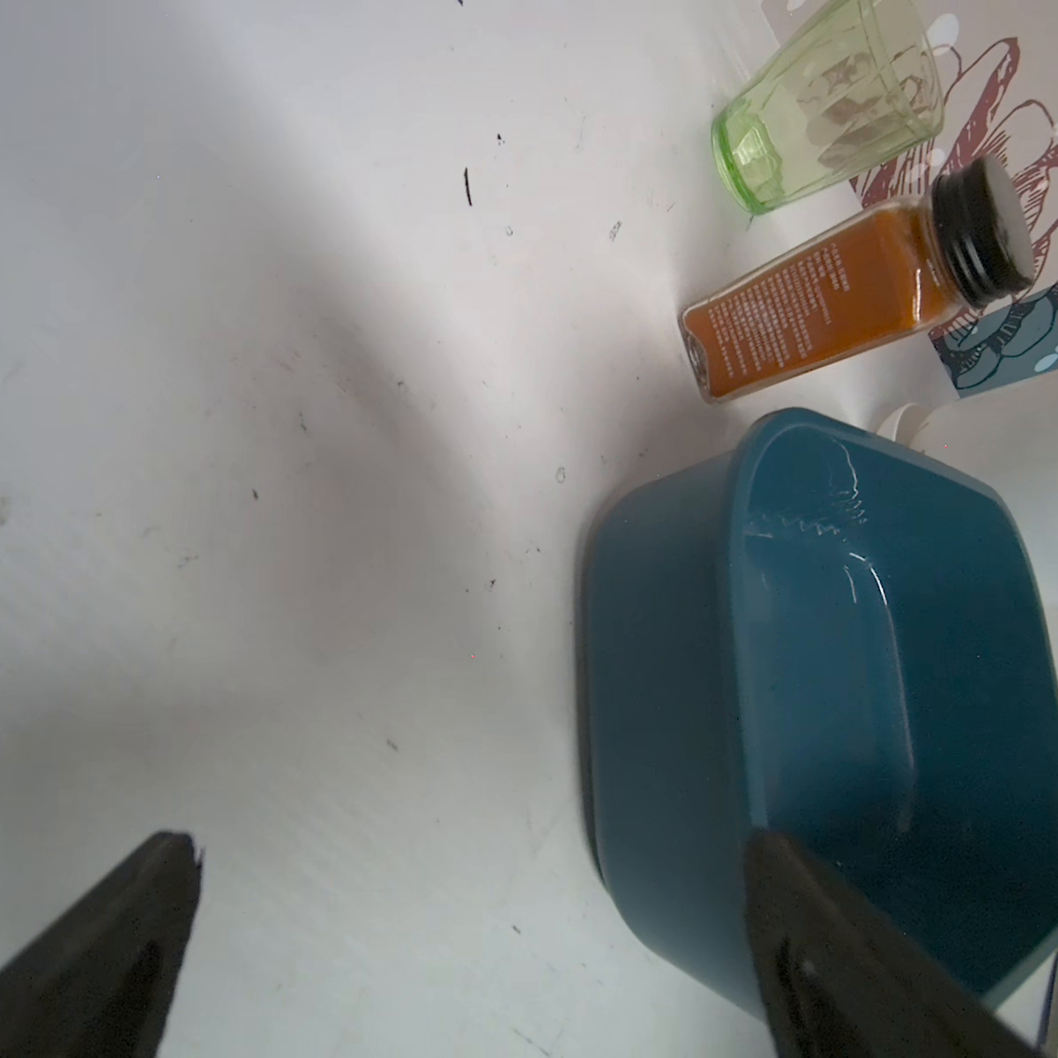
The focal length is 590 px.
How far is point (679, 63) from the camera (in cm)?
30.4
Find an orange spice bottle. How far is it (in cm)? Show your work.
Pixel: (937, 251)
Opposite edges: (834, 228), (879, 344)
Size in the image = sqrt((879 - 834)**2 + (344 - 228)**2) = 124 px
Actual size ~ 4.1 cm
Depth = focal length * actual size / size in the image = 590 * 4.1 / 124 = 19.5 cm
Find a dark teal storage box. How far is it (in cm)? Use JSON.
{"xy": [826, 689], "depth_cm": 25.8}
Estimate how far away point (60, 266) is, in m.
0.131
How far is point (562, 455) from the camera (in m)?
0.208
